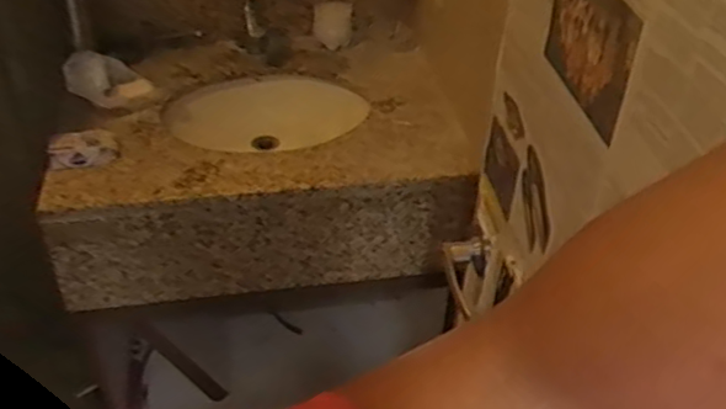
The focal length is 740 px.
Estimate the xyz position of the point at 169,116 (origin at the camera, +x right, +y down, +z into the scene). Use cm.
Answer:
(-37.4, -17.0, 143.4)

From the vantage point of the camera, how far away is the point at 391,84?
5.094 feet

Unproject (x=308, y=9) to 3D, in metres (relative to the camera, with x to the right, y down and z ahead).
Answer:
(-0.119, -0.424, 1.614)

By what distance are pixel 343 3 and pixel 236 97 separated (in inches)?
13.77

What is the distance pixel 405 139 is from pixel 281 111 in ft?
1.007

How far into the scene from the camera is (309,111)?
1.593 metres

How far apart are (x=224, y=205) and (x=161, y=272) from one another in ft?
0.608

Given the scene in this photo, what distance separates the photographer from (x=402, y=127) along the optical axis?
1.455m

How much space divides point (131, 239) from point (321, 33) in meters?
0.658

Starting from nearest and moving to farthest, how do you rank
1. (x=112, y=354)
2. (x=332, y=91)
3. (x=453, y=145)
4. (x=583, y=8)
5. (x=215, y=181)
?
(x=583, y=8) < (x=215, y=181) < (x=453, y=145) < (x=332, y=91) < (x=112, y=354)

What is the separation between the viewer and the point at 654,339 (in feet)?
0.706

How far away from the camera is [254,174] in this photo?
50.95 inches

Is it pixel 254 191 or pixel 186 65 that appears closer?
pixel 254 191

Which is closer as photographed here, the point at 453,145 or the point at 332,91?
the point at 453,145

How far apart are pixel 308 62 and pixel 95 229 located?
1.907 feet

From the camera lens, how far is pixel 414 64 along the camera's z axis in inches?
62.82

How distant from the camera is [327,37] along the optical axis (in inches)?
65.84

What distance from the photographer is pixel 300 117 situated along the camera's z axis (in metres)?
1.595

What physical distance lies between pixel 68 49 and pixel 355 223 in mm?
612

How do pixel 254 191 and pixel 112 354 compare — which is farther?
pixel 112 354

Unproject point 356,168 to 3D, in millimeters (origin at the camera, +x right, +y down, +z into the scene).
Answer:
(-12, -65, 1324)

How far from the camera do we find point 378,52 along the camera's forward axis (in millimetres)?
1639

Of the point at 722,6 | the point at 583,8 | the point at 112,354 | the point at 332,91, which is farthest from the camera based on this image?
the point at 112,354
